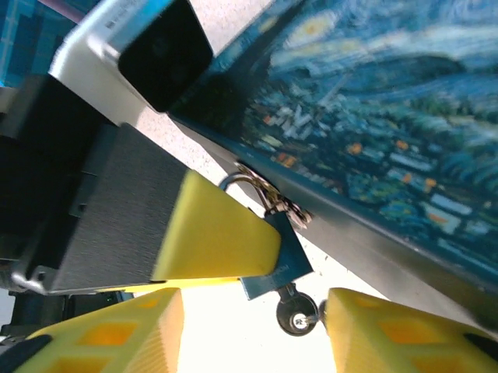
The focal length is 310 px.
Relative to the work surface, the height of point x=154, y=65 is 13.8 cm.
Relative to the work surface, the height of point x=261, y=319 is 0.0 cm.
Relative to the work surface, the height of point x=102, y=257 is 15.1 cm.
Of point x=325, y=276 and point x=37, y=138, point x=37, y=138 is higher.
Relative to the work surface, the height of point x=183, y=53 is 12.6 cm.
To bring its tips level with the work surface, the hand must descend 11.2 cm.
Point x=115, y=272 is 14.7 cm above the work surface.
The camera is 17.7 cm above the work surface.
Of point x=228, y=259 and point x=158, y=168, point x=228, y=259 is lower.
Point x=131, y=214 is 14.6 cm above the work surface.
